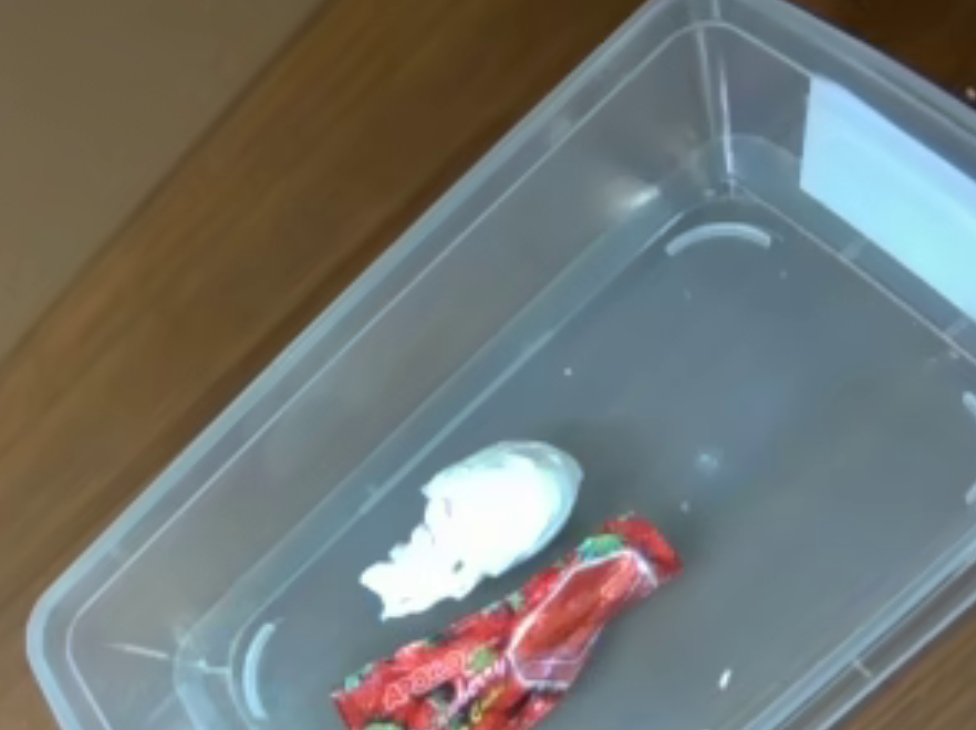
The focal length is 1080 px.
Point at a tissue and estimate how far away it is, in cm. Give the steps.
Location: (476, 525)
Opposite edges: (366, 586), (576, 458)
Size in the image = sqrt((576 - 366)^2 + (586 - 458)^2) = 246 px
Actual size: about 9.2 cm
Depth = focal length * actual size / size in the image = 1080 * 9.2 / 246 = 40.4 cm
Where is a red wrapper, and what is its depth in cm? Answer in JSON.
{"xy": [509, 658], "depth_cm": 39.0}
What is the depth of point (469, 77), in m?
0.485
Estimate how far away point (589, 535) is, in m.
0.404
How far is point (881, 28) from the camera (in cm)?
41.7
